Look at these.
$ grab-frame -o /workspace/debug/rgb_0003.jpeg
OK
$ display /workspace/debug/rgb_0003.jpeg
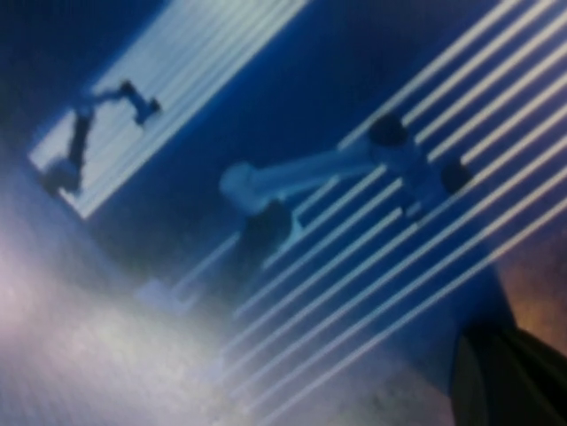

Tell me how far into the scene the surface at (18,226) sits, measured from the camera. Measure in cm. 10.7
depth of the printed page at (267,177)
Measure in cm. 10.3
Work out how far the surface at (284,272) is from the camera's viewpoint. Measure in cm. 10.9
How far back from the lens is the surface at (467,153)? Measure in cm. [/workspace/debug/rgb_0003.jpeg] 10.0
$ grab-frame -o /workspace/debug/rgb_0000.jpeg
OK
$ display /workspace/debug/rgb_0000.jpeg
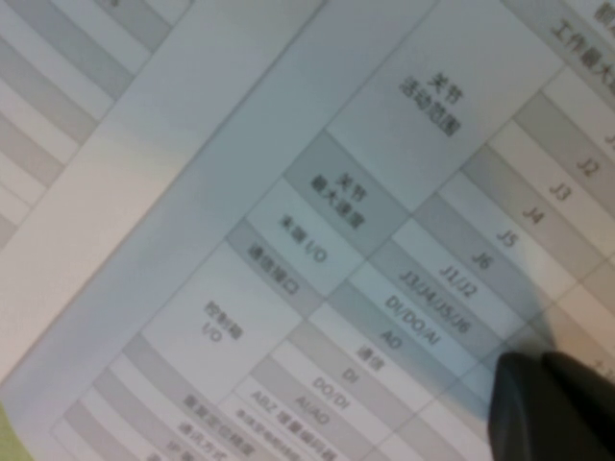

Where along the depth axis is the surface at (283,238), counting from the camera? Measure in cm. 11.5
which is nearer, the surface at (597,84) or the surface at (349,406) surface at (597,84)
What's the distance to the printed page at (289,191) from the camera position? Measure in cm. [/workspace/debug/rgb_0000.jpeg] 11.2
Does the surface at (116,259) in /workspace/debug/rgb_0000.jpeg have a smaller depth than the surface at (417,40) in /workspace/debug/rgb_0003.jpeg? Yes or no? No.
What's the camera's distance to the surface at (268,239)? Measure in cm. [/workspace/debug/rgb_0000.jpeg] 11.6
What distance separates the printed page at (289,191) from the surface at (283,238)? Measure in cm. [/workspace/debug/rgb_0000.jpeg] 1.0
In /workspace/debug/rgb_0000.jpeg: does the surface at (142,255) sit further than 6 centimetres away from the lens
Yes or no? Yes.
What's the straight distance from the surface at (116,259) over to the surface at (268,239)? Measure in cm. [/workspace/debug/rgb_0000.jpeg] 3.3
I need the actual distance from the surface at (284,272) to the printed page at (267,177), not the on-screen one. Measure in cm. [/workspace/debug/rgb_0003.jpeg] 2.0
